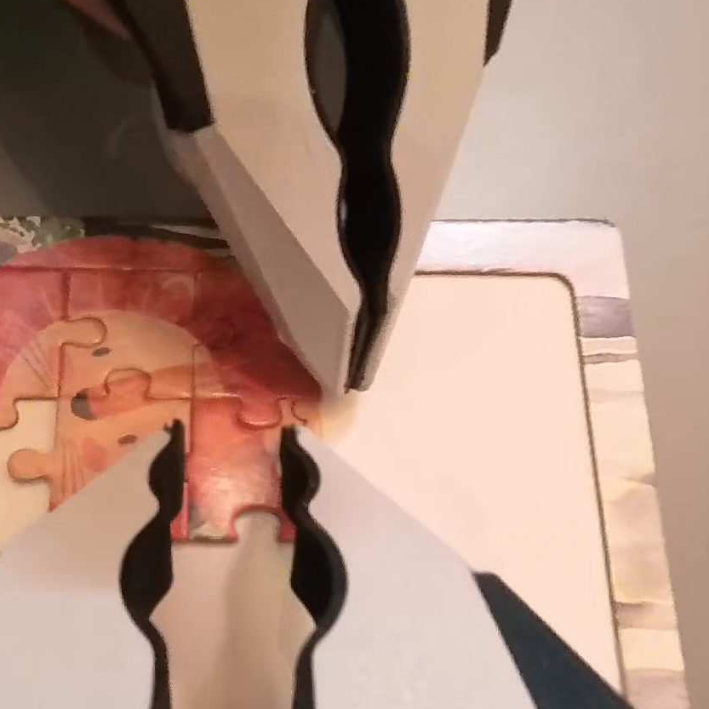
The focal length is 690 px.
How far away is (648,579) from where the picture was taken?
0.16 metres

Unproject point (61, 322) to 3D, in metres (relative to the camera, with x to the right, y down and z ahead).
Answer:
(-0.072, -0.007, 0.162)

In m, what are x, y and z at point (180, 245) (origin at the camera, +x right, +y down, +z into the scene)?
(-0.045, -0.026, 0.176)

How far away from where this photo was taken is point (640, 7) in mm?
230

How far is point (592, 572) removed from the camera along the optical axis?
0.515 ft

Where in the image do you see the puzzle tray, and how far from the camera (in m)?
(463, 471), 0.162 m

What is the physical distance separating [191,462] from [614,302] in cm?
11.1

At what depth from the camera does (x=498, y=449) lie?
16.6 cm

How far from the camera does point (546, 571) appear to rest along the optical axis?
0.509ft

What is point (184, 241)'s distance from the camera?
6.98 inches

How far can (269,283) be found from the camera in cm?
13.4

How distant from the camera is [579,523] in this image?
0.16m
